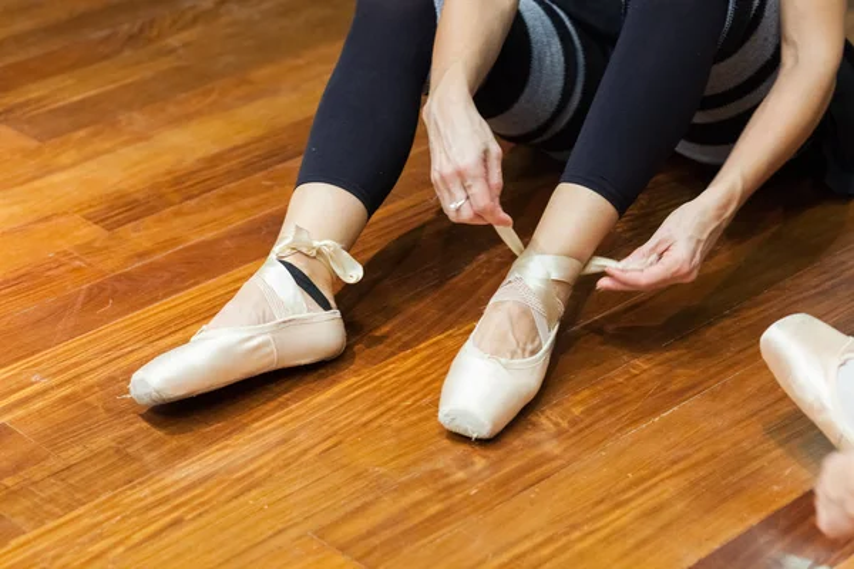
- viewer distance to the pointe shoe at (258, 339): 6.2 feet.
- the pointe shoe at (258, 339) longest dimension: 0.8 feet.
